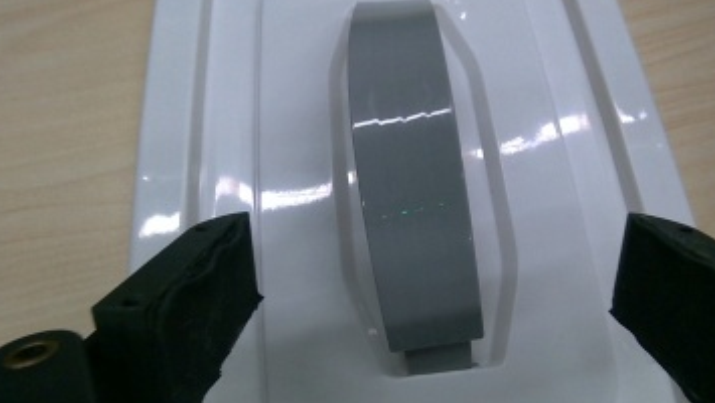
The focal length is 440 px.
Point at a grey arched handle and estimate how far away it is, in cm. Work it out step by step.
Pixel: (399, 93)
Endpoints: (361, 192), (463, 178)
Apparent size = sqrt((463 - 361)^2 + (192 - 178)^2) = 103 px
Physical size: about 2.4 cm
Depth = focal length * physical size / apparent size = 440 * 2.4 / 103 = 10.3 cm
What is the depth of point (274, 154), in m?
0.144
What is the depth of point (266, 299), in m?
0.129
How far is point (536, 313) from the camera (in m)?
0.132
